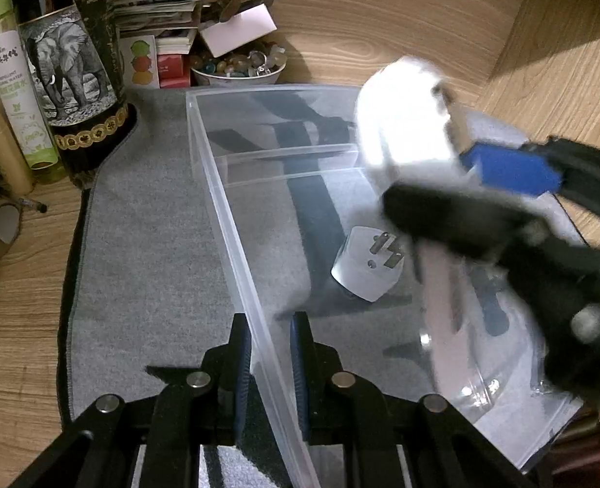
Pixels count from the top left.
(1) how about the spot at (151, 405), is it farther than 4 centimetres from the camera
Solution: Yes.
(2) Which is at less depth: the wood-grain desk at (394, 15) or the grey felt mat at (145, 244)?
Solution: The grey felt mat.
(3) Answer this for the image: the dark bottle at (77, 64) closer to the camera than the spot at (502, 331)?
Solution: Yes.
